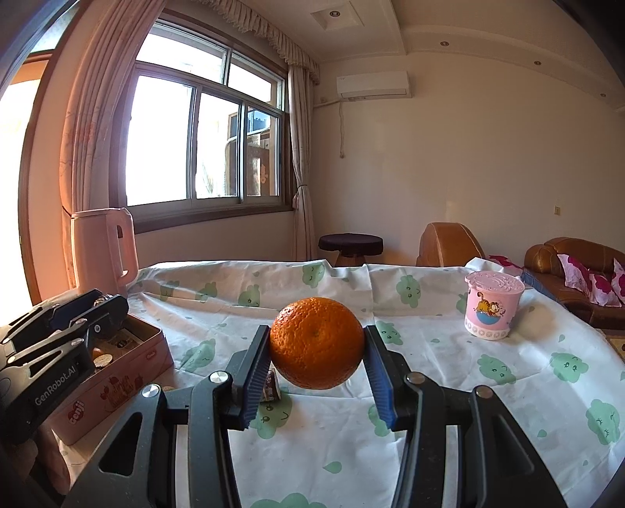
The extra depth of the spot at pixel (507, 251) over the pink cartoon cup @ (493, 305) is one hundred sixty-one centimetres.
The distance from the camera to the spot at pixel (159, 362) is twenty-three centimetres.
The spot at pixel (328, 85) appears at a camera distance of two hundred twenty-one centimetres.
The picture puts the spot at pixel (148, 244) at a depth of one hundred eleven centimetres.
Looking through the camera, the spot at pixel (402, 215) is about two hundred thirty centimetres away.
